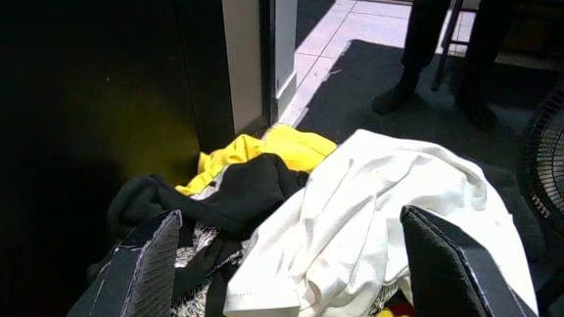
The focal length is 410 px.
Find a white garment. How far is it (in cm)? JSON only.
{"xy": [327, 254], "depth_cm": 26.8}
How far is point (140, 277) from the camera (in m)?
0.081
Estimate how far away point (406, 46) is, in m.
1.326
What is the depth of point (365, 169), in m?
0.290
